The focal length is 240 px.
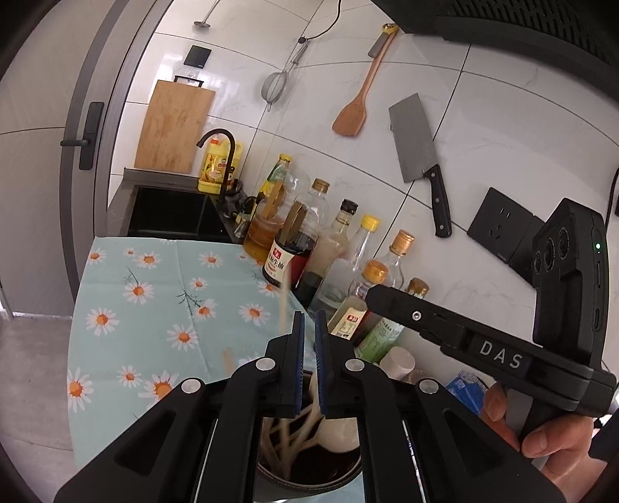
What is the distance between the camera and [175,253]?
49.8 cm

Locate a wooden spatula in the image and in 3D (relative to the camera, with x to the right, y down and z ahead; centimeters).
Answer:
[354,112], at (10.5, -35.4, 49.6)

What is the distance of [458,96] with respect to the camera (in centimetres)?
30.6

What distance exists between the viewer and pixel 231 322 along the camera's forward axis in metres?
0.403

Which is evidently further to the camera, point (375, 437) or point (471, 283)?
point (471, 283)

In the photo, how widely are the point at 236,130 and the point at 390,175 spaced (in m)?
0.756

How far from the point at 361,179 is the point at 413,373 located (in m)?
0.400

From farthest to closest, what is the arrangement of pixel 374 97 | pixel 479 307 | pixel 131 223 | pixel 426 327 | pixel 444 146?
pixel 131 223 > pixel 374 97 > pixel 444 146 > pixel 479 307 > pixel 426 327

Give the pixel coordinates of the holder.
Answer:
[310,478]

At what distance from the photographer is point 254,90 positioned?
2.628 ft

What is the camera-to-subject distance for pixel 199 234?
0.958m

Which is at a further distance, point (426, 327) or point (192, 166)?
point (192, 166)

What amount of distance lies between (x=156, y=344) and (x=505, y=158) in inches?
24.26

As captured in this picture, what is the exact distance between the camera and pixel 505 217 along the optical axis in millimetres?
268

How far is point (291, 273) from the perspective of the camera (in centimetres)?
54.0

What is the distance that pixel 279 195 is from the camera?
0.575 m

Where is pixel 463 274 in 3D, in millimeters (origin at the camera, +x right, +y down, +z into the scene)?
(246, 24, 329)

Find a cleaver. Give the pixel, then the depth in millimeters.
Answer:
(420, 147), 371 millimeters

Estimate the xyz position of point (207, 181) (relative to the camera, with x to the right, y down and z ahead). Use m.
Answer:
(-0.428, -0.319, 0.888)

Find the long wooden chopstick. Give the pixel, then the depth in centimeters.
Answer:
(284,306), 50.0 centimeters

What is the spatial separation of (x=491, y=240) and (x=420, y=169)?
0.176 metres
